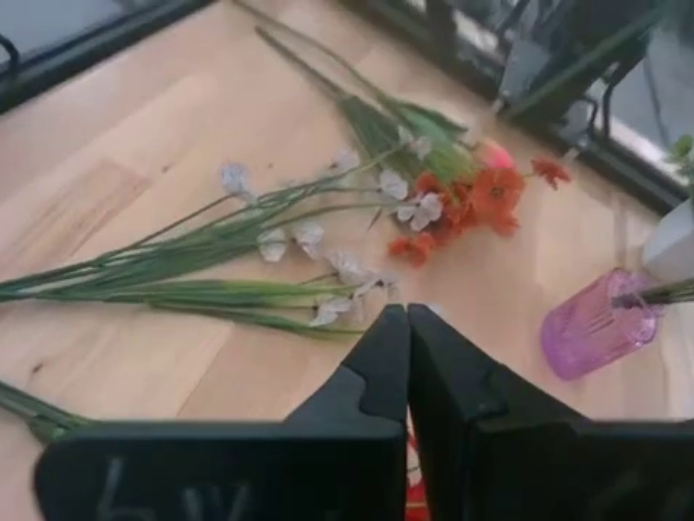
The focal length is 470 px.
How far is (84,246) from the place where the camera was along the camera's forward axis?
259 mm

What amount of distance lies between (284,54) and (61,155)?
0.23 meters

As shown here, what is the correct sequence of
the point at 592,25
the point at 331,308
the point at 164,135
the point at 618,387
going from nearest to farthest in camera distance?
the point at 331,308 → the point at 164,135 → the point at 618,387 → the point at 592,25

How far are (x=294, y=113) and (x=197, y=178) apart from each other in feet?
0.39

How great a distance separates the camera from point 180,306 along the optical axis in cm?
26.0

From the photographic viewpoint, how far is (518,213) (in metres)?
0.45

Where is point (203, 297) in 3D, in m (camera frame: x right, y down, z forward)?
(-0.080, 0.021, 0.265)

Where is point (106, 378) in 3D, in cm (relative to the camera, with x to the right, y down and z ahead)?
(-11.5, 5.6, 22.6)

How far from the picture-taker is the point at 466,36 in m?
0.58

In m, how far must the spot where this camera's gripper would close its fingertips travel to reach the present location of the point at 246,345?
0.17

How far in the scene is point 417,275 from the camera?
34.7 centimetres

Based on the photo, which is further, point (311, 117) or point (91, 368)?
point (311, 117)

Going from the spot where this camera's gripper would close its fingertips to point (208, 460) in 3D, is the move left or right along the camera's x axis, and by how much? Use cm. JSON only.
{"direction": "left", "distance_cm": 2.3}

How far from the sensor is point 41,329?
22.7cm

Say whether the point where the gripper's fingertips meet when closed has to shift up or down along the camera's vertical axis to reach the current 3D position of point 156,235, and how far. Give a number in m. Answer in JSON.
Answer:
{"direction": "up", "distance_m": 0.032}

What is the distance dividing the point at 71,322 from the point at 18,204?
7.8 cm

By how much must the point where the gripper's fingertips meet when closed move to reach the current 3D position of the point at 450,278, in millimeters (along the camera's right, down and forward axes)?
(66, -4, 250)

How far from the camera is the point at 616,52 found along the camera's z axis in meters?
0.48

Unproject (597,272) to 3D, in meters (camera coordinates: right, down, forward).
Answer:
(0.242, 0.012, 0.446)

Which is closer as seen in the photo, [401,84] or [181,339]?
[181,339]

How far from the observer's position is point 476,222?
0.35m

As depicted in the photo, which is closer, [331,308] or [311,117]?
[331,308]

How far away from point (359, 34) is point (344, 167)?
9.63 inches

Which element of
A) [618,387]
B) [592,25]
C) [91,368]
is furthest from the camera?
[592,25]

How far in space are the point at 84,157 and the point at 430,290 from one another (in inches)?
9.61

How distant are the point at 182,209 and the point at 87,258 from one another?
6.4cm

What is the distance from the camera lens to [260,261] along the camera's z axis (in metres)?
0.30
